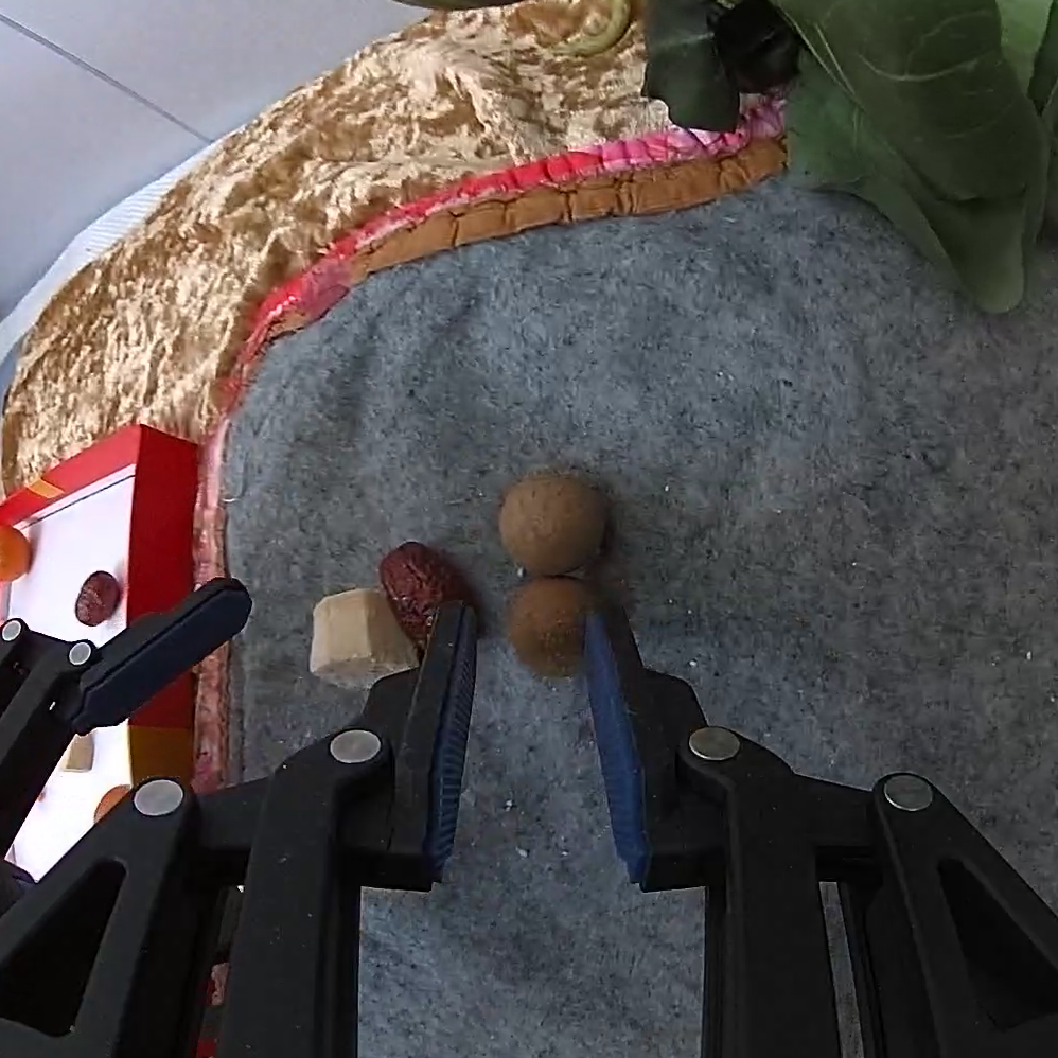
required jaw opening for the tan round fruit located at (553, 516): 0.9 in
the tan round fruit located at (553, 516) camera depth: 5.3 in
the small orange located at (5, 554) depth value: 12.0 in
